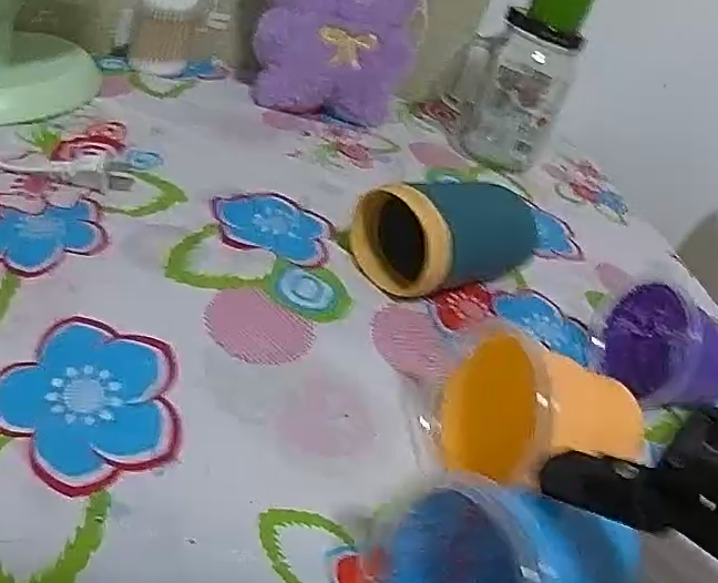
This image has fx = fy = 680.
### Camera distance of the purple cup at <666, 344>, in centimeters?
~35.3 centimetres

### Estimate depth: the orange cup at <522, 416>. Answer in centimeters.
~26.1 centimetres

### Of the two, the point at <341, 45> and the point at <349, 538>, which is closest to the camera?
the point at <349, 538>

### Does the point at <367, 121> sit beyond the 87 centimetres mark from the camera? (yes/no)
no

### Give me the range from the camera to the point at <699, 372>. Answer in centimeters.
~34.6 centimetres

### Tell me the distance from the camera to the flowered tablecloth at <156, 521>. Answer in centimeters.
~22.6 centimetres

### The small container at <167, 28>: less than 100 centimetres from camera? (yes/no)
yes

